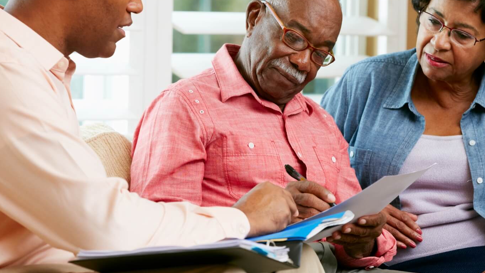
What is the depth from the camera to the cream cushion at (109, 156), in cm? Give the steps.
Edges: (89, 124), (129, 183)
True size parallel to the image plane ≈ 12.7 cm
Size in the image = √((129 - 89)² + (183 - 124)²) = 71 px
Focal length ≈ 1620 px
Distance = focal length · true size / size in the image = 1620 · 12.7 / 71 = 289.8 cm
